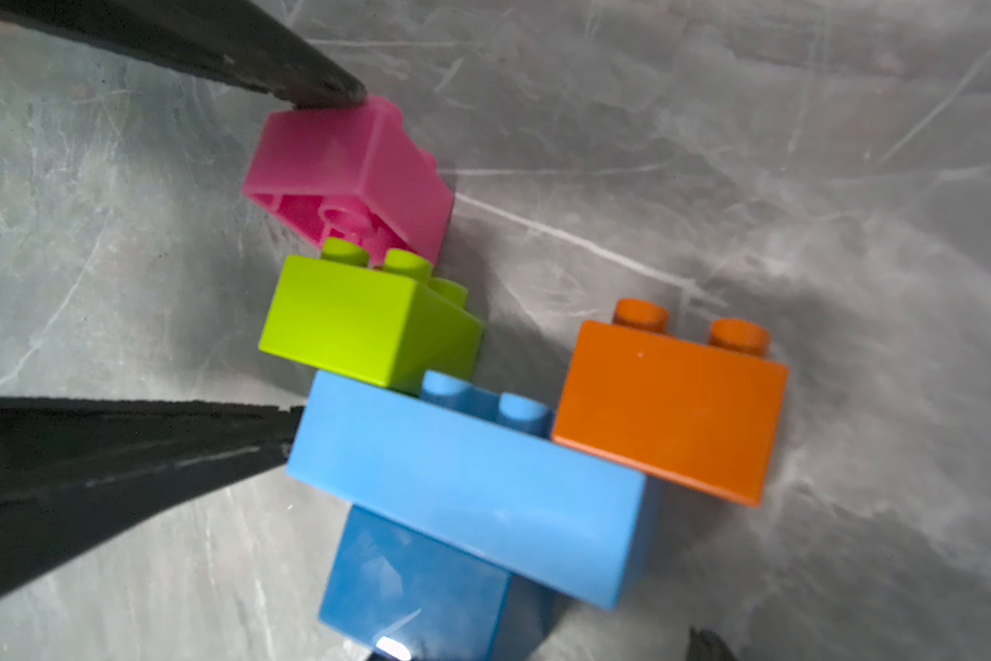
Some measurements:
From the camera's view, the lime brick at x=377, y=326 is not on which side of the orange brick at x=668, y=404: right or left?
Options: left | right
right
If a tape measure were stretched from the orange brick at x=668, y=404 to the lime brick at x=377, y=326, which way would it unroll in the image, right or left?
Options: left | right
left
